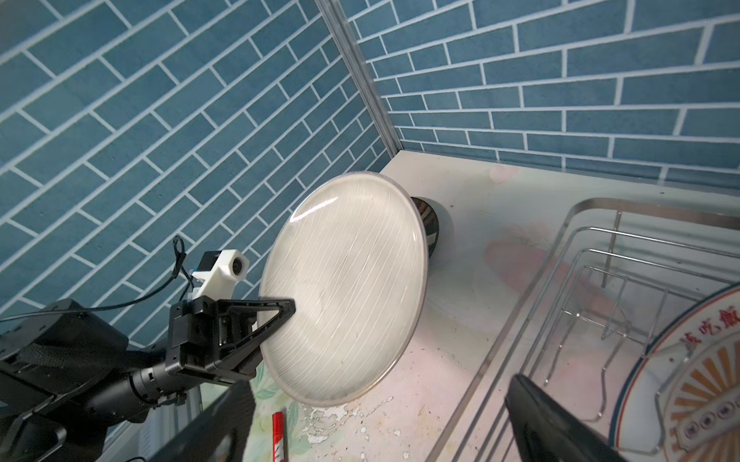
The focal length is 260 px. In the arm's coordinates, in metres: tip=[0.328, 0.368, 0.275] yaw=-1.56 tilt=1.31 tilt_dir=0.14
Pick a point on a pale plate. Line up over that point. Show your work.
Pale plate: pixel (348, 255)
Going straight down, the gripper lands: below the image
Error right in the image ≈ -0.058 m
Error up in the image ≈ 0.142 m
Image right, in the arm's axes = (cos(yaw), sin(yaw)) = (cos(-1.56), sin(-1.56)) = (0.011, -1.000)
Image up, in the arm's axes = (-sin(yaw), cos(yaw)) = (1.000, 0.011)
Move = error right × image right + error up × image up = -0.058 × (0.011, -1.000) + 0.142 × (1.000, 0.011) = (0.141, 0.060) m
Goal = tip + move = (0.328, 0.368) + (0.141, 0.060) = (0.469, 0.428) m
Distance to move = √(0.141² + 0.060²) = 0.153 m
Lined up before the move (within 0.02 m)? 0.153 ≥ 0.02, so no
